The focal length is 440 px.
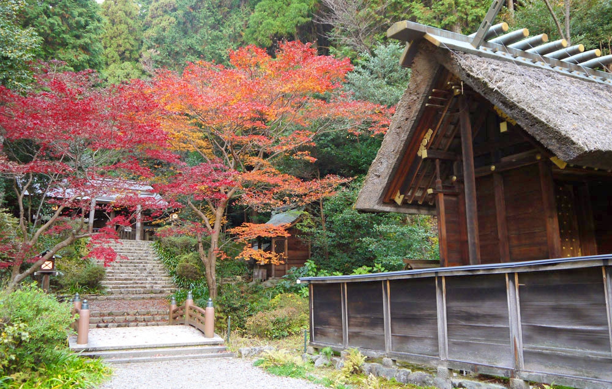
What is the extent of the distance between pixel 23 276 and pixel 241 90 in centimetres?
722

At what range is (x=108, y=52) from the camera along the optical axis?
2931cm

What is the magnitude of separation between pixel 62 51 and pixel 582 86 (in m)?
22.0

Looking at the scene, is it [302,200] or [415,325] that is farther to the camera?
[302,200]

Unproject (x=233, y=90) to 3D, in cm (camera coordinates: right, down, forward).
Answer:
(-209, -298, 1265)

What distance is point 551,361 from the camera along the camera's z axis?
15.6 feet

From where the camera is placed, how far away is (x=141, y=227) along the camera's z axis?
1080 inches

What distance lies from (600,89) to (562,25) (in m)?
11.2

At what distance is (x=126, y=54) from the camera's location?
30.1 metres

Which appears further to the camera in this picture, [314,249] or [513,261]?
[314,249]

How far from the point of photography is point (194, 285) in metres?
17.4

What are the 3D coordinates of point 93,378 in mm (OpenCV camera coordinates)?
(-3505, 3040, 7270)

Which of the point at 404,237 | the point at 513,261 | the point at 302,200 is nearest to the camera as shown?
the point at 513,261

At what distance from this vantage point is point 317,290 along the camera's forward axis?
8.83 metres

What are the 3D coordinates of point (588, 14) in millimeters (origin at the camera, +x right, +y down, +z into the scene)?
(9894, -6293, 15406)

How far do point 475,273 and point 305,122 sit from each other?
386 inches

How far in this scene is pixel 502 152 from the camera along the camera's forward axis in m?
7.10

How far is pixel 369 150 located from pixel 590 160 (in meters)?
12.8

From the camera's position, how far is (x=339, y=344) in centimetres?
805

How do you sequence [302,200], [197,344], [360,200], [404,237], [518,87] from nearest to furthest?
[518,87], [360,200], [197,344], [404,237], [302,200]

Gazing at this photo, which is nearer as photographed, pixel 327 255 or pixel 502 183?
pixel 502 183

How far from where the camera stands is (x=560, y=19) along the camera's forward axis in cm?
1594

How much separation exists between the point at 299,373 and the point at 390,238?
752 centimetres
